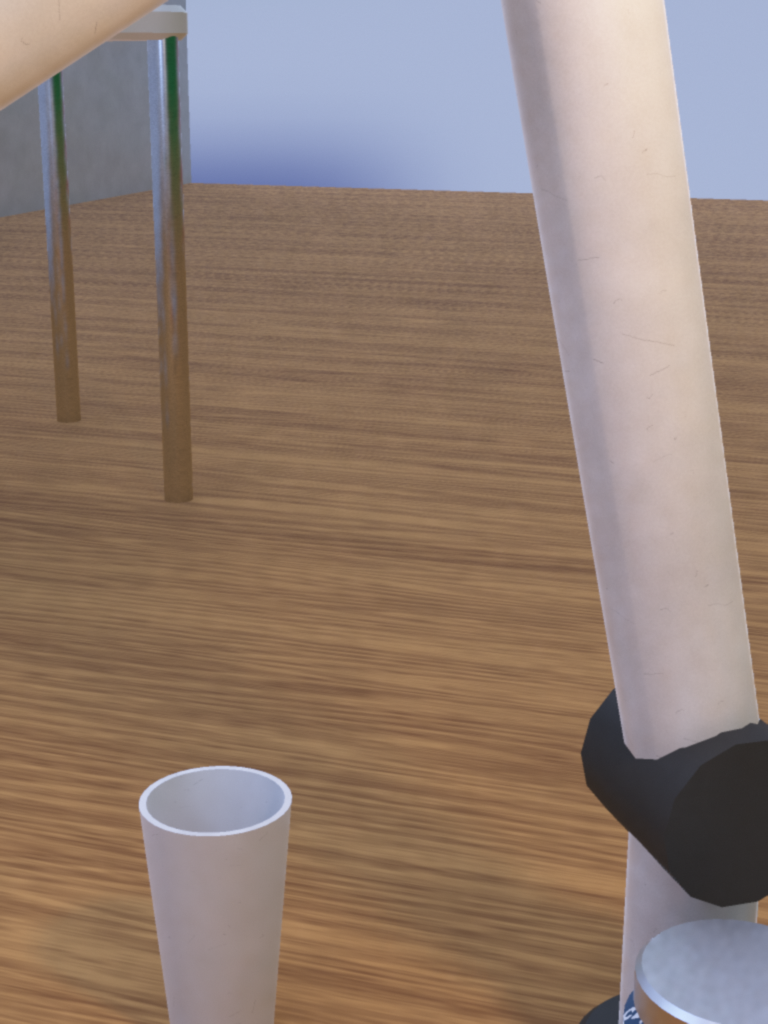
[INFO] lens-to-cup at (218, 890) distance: 64.6 cm.
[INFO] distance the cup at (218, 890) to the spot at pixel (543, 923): 20.9 cm.
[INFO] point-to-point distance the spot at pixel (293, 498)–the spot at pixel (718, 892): 99.3 cm.
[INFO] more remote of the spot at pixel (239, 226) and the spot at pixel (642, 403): The spot at pixel (239, 226).
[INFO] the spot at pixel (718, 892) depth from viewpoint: 57.1 cm.
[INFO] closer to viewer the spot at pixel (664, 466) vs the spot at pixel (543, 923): The spot at pixel (664, 466).
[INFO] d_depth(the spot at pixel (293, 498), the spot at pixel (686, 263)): 101.5 cm.
